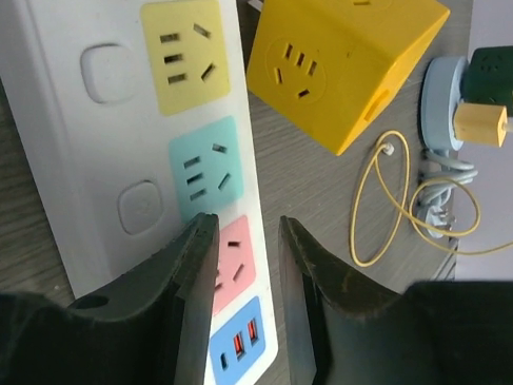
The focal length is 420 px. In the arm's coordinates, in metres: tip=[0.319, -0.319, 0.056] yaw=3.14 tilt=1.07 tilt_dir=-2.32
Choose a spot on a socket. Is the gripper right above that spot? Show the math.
Socket: pixel (183, 30)
Where the gripper would land: (217, 219)
Error right in the image ≈ -0.017 m
Error up in the image ≈ 0.067 m
Image right, in the arm's axes = (cos(yaw), sin(yaw)) = (cos(3.14), sin(3.14)) = (-1.000, 0.002)
Image up, in the arm's axes = (-sin(yaw), cos(yaw)) = (-0.002, -1.000)
Move = error right × image right + error up × image up = -0.017 × (-1.000, 0.002) + 0.067 × (-0.002, -1.000) = (0.017, -0.067) m
Goal = tip + move = (0.319, -0.319) + (0.017, -0.067) = (0.336, -0.386) m
Distance to move = √(0.017² + (-0.067)²) = 0.069 m
Lined up (within 0.02 m)? 0.069 ≥ 0.02, so no
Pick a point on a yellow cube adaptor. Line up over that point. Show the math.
Yellow cube adaptor: pixel (344, 30)
Where the gripper would land: (217, 219)
Error right in the image ≈ 0.035 m
Error up in the image ≈ 0.070 m
Image right, in the arm's axes = (cos(yaw), sin(yaw)) = (cos(3.14), sin(3.14)) = (-1.000, 0.002)
Image up, in the arm's axes = (-sin(yaw), cos(yaw)) = (-0.002, -1.000)
Move = error right × image right + error up × image up = 0.035 × (-1.000, 0.002) + 0.070 × (-0.002, -1.000) = (-0.035, -0.070) m
Goal = tip + move = (0.319, -0.319) + (-0.035, -0.070) = (0.284, -0.389) m
Distance to move = √((-0.035)² + (-0.070)²) = 0.078 m
Already lined up (within 0.02 m)? 0.078 ≥ 0.02, so no
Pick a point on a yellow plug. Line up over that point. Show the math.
Yellow plug: pixel (480, 124)
Where the gripper would land: (217, 219)
Error right in the image ≈ 0.346 m
Error up in the image ≈ 0.023 m
Image right, in the arm's axes = (cos(yaw), sin(yaw)) = (cos(3.14), sin(3.14)) = (-1.000, 0.002)
Image up, in the arm's axes = (-sin(yaw), cos(yaw)) = (-0.002, -1.000)
Move = error right × image right + error up × image up = 0.346 × (-1.000, 0.002) + 0.023 × (-0.002, -1.000) = (-0.346, -0.022) m
Goal = tip + move = (0.319, -0.319) + (-0.346, -0.022) = (-0.027, -0.341) m
Distance to move = √((-0.346)² + (-0.022)²) = 0.347 m
Already lined up (within 0.02 m)? 0.347 ≥ 0.02, so no
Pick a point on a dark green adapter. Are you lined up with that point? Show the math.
Dark green adapter: pixel (501, 75)
Where the gripper would land: (217, 219)
Error right in the image ≈ 0.364 m
Error up in the image ≈ 0.071 m
Image right, in the arm's axes = (cos(yaw), sin(yaw)) = (cos(3.14), sin(3.14)) = (-1.000, 0.002)
Image up, in the arm's axes = (-sin(yaw), cos(yaw)) = (-0.002, -1.000)
Move = error right × image right + error up × image up = 0.364 × (-1.000, 0.002) + 0.071 × (-0.002, -1.000) = (-0.364, -0.070) m
Goal = tip + move = (0.319, -0.319) + (-0.364, -0.070) = (-0.045, -0.389) m
Distance to move = √((-0.364)² + (-0.070)²) = 0.371 m
Lined up (within 0.02 m)? 0.371 ≥ 0.02, so no
